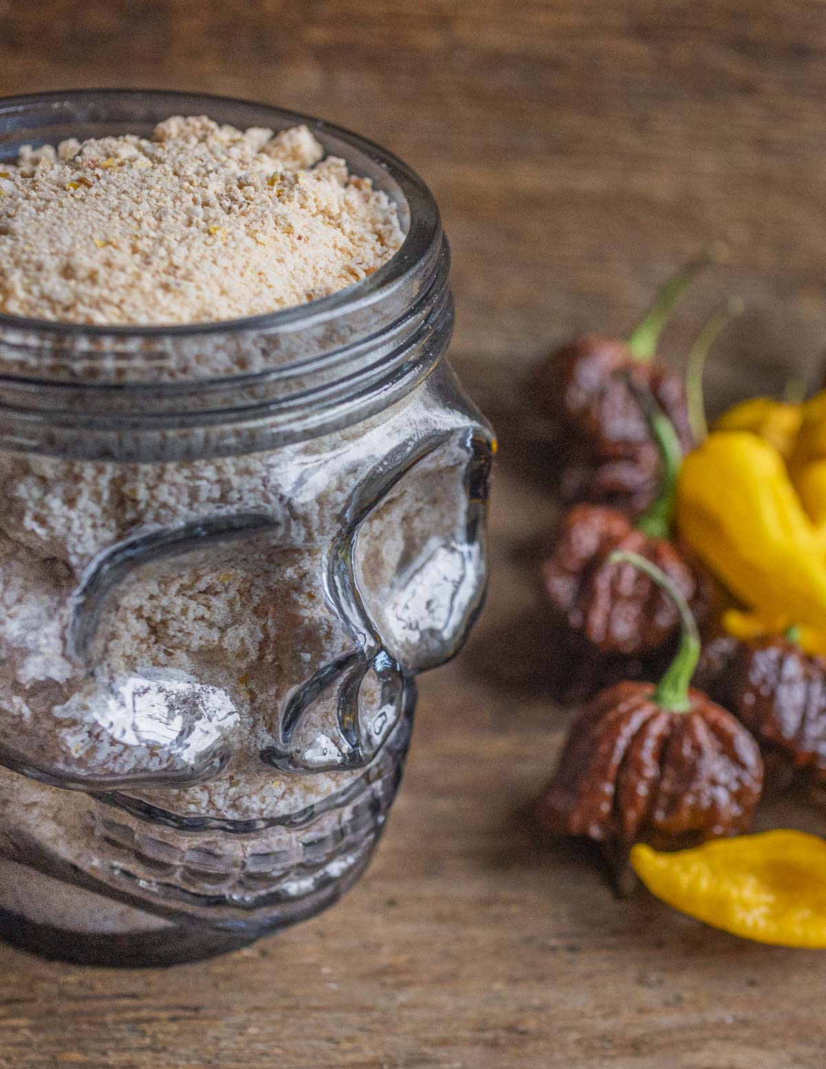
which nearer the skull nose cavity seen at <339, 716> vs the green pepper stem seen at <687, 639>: the skull nose cavity
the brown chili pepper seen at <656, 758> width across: 34 mm
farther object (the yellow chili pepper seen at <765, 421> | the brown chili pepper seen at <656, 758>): the yellow chili pepper
